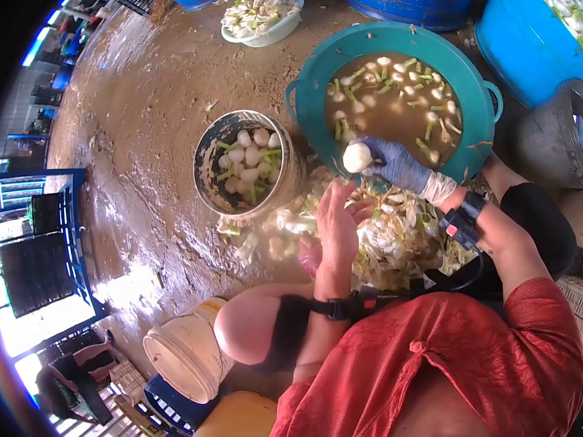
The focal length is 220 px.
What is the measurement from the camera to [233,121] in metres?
0.518

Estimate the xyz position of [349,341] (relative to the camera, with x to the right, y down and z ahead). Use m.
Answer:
(0.072, 0.164, 0.256)

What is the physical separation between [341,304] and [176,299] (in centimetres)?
87.8

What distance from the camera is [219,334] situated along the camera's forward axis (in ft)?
1.015

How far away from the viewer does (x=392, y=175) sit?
0.324 meters

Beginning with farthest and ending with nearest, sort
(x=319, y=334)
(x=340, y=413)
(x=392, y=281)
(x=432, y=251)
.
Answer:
(x=392, y=281)
(x=432, y=251)
(x=319, y=334)
(x=340, y=413)

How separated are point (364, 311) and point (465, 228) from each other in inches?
8.14

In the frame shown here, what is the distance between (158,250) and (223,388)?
0.799 meters

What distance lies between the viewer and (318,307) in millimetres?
328

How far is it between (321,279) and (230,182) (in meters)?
0.407

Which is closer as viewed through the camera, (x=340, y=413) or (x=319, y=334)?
(x=340, y=413)

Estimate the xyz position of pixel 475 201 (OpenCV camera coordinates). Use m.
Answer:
(0.280, -0.028, 0.256)

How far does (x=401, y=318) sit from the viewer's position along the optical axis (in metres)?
0.247

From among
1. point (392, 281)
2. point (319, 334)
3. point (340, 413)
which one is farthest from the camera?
point (392, 281)

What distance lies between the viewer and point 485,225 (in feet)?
0.795

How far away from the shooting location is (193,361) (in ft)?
1.601

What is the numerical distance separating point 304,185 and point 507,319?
601 millimetres

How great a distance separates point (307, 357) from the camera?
0.306 m

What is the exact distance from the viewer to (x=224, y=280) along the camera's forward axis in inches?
31.39

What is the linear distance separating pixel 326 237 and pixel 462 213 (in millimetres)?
220

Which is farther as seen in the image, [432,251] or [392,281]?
[392,281]

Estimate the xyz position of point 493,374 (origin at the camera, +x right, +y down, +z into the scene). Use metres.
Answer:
(0.169, 0.140, 0.095)
